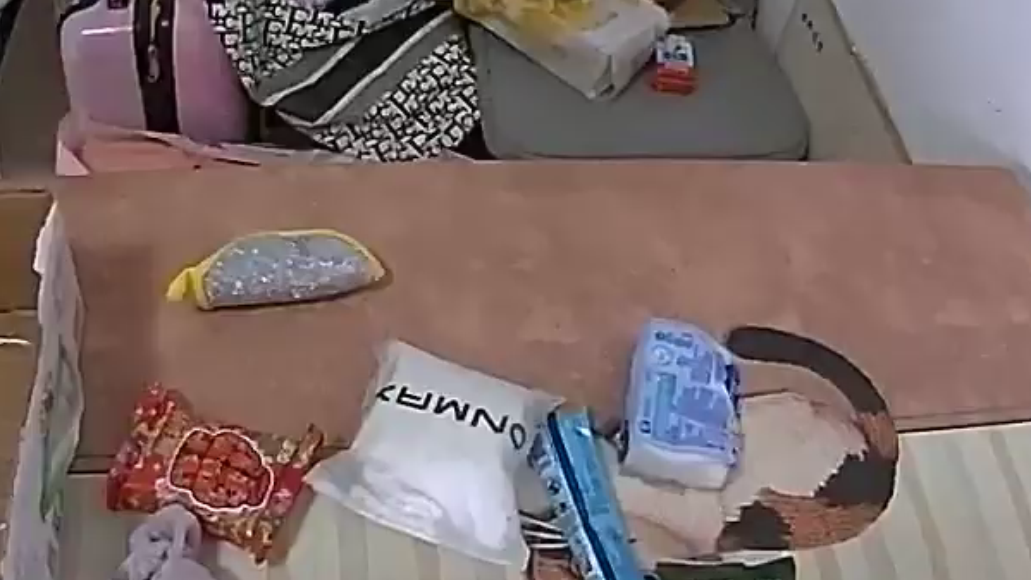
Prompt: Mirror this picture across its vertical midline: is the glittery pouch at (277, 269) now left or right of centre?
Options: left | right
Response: right

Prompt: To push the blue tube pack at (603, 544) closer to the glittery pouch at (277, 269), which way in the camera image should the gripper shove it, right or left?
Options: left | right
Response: left

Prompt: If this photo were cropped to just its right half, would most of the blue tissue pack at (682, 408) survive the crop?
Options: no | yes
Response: yes

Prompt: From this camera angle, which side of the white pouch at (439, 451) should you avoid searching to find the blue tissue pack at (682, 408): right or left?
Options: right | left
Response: left

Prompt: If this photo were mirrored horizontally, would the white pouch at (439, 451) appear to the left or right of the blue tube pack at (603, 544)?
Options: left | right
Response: right

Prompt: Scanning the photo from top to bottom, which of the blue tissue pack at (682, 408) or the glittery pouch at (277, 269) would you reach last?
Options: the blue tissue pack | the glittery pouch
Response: the blue tissue pack

